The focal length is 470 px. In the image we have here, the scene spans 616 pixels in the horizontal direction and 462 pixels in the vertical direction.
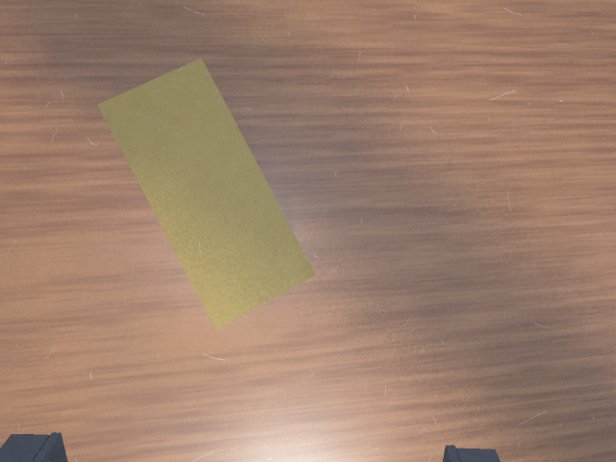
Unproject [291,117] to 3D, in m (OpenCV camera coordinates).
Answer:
(-0.010, -0.064, 0.263)

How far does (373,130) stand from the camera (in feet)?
0.88

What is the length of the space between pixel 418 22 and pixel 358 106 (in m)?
0.06

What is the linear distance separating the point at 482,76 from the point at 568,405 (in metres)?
0.20

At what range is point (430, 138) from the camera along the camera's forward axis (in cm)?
27.3

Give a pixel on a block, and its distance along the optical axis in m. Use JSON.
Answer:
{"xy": [207, 192], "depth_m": 0.190}

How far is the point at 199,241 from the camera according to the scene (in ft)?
0.62

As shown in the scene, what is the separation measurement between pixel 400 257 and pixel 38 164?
202mm

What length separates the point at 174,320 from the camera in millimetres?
248

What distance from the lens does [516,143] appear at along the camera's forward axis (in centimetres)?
28.0

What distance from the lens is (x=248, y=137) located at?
0.26 metres

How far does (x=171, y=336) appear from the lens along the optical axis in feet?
0.81

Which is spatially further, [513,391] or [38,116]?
[513,391]

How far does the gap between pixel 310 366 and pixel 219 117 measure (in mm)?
141

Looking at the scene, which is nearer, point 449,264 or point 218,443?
point 218,443

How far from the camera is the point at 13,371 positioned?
0.774ft

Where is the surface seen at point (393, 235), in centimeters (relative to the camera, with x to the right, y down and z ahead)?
(4.9, 0.2, 26.6)

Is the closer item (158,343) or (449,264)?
(158,343)
